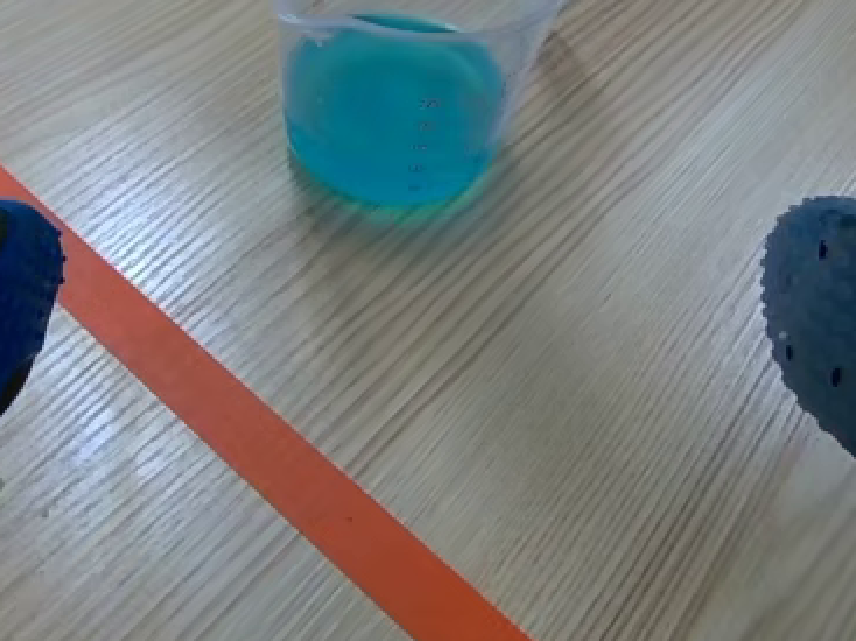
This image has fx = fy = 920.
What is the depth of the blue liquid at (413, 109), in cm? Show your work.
True size ≈ 6.8 cm
Edges: (285, 109), (500, 109)
Size in pixels = 500 − 285 = 215 px
Distance from the camera = focal length × true size ÷ size in pixels = 920 × 6.8 ÷ 215 = 29.1 cm
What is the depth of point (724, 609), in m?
0.233
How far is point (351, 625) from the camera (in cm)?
22.5
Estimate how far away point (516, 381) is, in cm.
27.2
